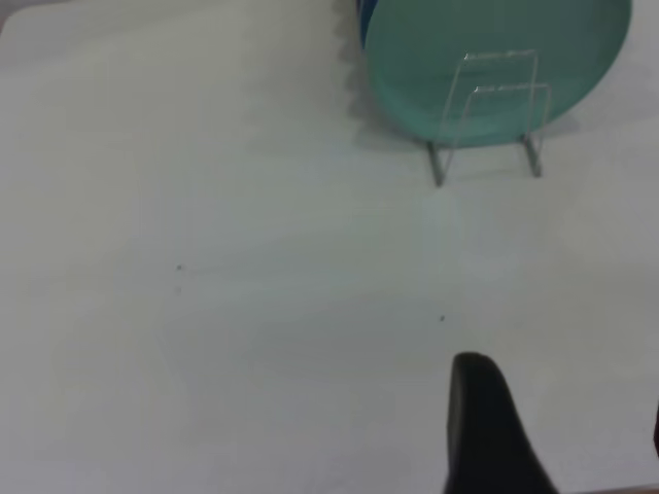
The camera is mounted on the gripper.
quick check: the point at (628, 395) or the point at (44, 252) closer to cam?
the point at (628, 395)

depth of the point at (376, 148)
approximately 521 millimetres

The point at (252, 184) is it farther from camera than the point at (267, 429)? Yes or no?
yes

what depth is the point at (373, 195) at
approximately 498 millimetres

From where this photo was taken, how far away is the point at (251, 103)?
approximately 556 millimetres

